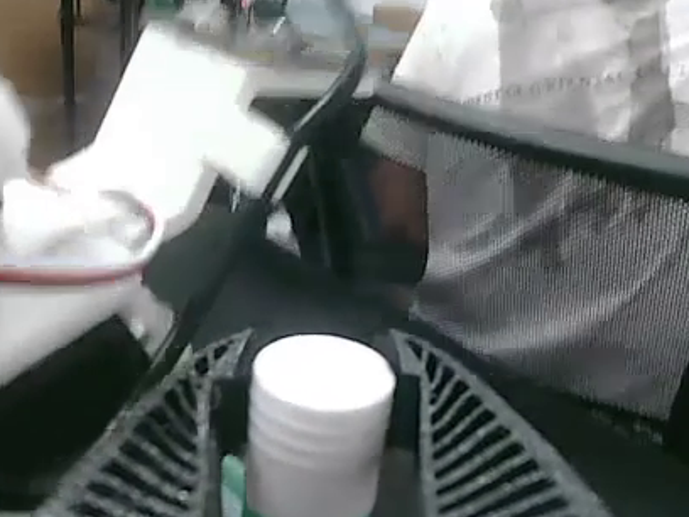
Prompt: I'm trying to figure out if the spot at (124,514) or the spot at (333,484) is closer to the camera. Which?
Response: The spot at (124,514).

Prompt: From this vantage point, how far off is the spot at (292,308)?
Response: 59.8 cm.

Prompt: Depth of the spot at (335,401) from the viewer?
Response: 11.1 cm.

Prompt: how far the spot at (130,440) from the spot at (350,414)
Response: 3.0 cm.

Prompt: Quick one: depth of the spot at (130,440)?
Response: 10.5 cm.

Prompt: Estimate the distance from the camera to the spot at (350,414).
Response: 11.1 cm.

Prompt: Depth of the spot at (470,478) from the viewer?
Response: 9.7 cm.

